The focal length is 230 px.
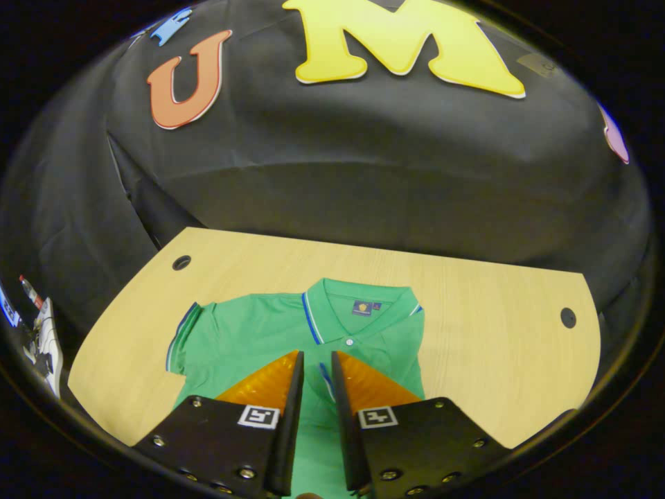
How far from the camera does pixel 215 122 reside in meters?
0.333

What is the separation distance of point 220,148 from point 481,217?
51.4 centimetres

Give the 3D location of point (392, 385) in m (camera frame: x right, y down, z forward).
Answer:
(0.032, 0.078, 0.091)

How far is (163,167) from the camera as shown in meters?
0.426

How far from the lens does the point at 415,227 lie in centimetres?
37.8

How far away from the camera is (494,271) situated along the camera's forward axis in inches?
13.44

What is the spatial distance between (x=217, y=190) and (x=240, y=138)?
160mm

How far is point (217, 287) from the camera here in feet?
1.204

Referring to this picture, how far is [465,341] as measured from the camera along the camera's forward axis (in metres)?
0.244

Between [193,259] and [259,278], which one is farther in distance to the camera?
[193,259]

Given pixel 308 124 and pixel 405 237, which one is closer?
pixel 308 124

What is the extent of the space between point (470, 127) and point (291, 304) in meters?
0.405

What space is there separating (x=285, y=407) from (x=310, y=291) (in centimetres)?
27.0

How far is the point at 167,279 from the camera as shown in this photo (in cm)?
38.9

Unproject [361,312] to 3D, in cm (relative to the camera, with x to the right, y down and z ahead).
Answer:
(4.3, 10.2, 30.8)

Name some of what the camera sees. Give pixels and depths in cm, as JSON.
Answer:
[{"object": "shirt", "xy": [250, 333], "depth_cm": 28.8}, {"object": "tabletop", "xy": [485, 312], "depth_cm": 27.5}]

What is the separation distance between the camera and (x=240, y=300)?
1.108 feet

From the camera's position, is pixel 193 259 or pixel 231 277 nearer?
pixel 231 277
